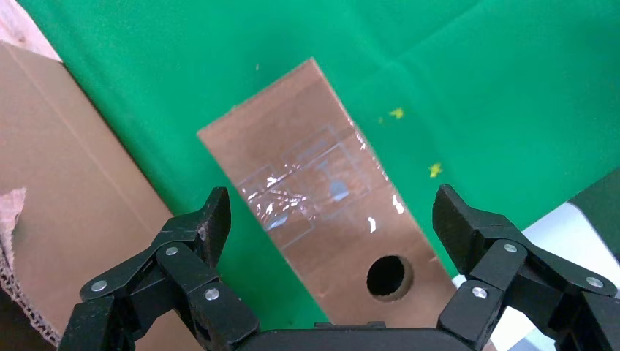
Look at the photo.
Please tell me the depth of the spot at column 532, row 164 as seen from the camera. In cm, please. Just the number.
37.8
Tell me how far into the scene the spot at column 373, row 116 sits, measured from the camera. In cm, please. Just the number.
35.2
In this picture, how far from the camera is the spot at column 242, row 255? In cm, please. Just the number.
37.2
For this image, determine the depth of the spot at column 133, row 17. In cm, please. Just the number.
31.2
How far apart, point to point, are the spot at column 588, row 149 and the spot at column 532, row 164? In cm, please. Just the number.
7.4
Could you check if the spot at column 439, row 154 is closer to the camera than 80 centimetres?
yes
